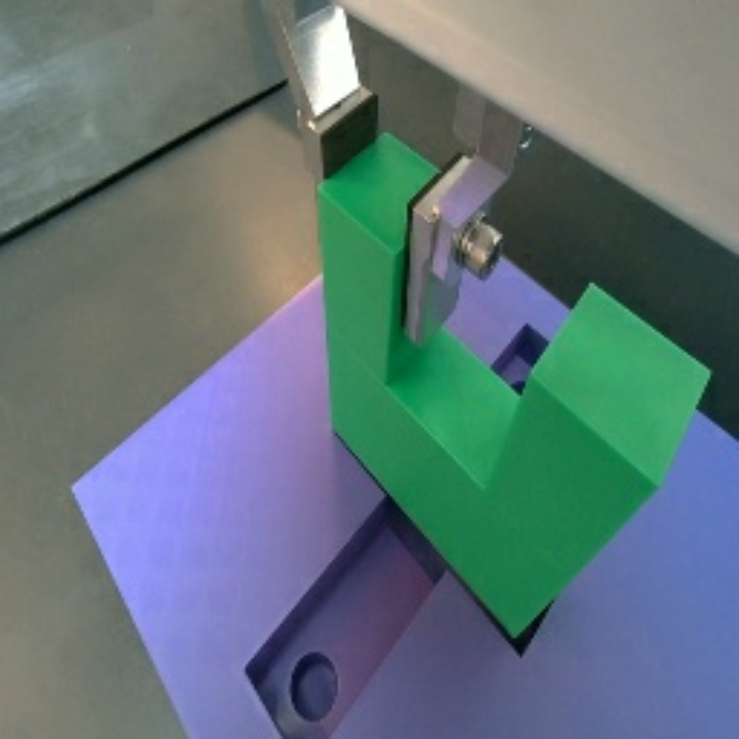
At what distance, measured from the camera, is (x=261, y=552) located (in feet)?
0.598

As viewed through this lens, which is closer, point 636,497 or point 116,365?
point 636,497

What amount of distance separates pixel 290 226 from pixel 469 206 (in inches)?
10.65

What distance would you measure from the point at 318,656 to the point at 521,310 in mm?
165

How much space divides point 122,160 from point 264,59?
159mm

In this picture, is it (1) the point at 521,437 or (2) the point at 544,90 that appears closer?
(2) the point at 544,90

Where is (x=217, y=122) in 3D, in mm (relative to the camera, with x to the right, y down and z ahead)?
(-138, -179, 432)

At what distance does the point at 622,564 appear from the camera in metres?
0.181

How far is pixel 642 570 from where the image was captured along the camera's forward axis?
179 millimetres

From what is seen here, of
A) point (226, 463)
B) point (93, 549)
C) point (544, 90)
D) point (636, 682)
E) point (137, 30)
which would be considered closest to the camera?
point (544, 90)

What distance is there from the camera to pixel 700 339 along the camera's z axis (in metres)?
0.271

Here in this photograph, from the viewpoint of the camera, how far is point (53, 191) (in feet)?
1.191

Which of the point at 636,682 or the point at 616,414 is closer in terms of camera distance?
the point at 616,414

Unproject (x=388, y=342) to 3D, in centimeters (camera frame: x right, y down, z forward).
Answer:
(0.8, -0.6, 13.8)

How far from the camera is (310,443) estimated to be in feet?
0.677

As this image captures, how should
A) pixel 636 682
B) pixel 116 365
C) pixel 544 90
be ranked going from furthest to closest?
pixel 116 365, pixel 636 682, pixel 544 90

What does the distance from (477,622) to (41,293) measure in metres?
0.337

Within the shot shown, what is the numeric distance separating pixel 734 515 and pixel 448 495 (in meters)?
0.136

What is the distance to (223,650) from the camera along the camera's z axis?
0.542ft

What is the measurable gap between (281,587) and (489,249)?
4.94 inches

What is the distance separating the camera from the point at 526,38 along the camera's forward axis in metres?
0.069

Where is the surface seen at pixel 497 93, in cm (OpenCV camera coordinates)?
(2.3, -3.5, 7.6)

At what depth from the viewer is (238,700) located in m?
0.158
